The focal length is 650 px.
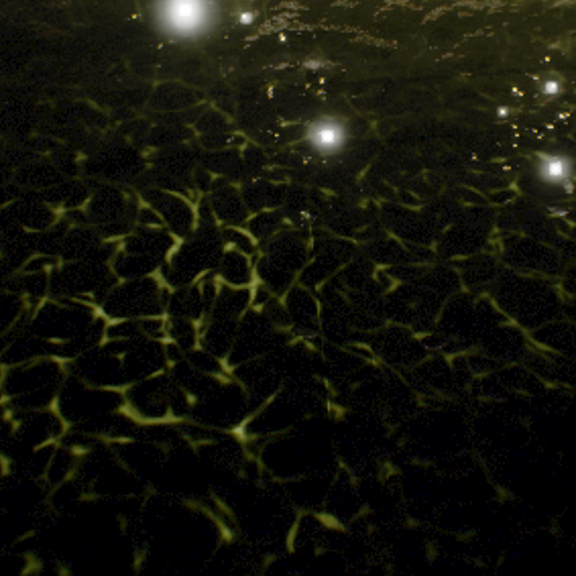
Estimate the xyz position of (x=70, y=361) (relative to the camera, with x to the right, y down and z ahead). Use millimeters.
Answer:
(-2664, 804, 8990)

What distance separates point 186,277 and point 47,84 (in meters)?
4.47

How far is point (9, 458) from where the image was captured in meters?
8.28

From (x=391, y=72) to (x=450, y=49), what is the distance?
1.22 m

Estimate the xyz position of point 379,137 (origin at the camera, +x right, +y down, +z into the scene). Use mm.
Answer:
(1513, -2486, 10407)

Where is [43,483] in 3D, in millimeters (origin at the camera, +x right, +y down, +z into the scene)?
(-2544, 1964, 8021)

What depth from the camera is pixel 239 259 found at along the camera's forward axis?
378 inches

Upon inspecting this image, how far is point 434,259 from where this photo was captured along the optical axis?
9.36 metres

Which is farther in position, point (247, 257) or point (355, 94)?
point (355, 94)

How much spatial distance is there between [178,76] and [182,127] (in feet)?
3.37

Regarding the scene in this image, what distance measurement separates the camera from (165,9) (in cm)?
1096

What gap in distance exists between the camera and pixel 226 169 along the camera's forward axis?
1037cm

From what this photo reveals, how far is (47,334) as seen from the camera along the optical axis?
9.22 metres

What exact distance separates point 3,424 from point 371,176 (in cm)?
582

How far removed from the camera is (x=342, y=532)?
728cm

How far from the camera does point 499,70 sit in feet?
35.3

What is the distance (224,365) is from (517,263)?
428 centimetres

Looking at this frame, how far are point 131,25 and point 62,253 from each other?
4.22 meters

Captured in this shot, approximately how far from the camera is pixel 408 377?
842 centimetres
